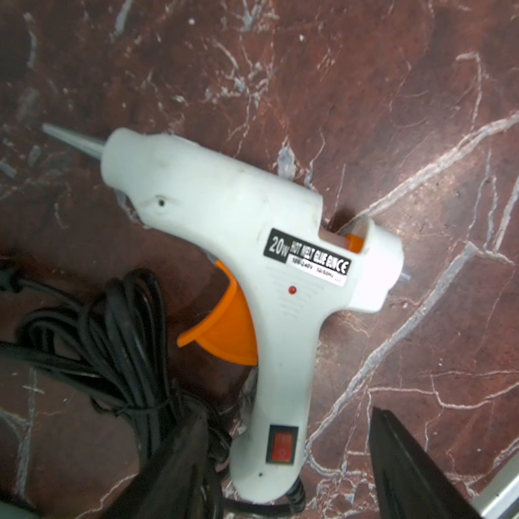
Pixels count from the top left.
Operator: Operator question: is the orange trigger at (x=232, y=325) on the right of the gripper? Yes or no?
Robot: No
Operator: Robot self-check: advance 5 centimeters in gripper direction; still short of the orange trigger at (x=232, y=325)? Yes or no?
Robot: No
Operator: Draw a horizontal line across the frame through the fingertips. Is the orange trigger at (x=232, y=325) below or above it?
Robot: Above
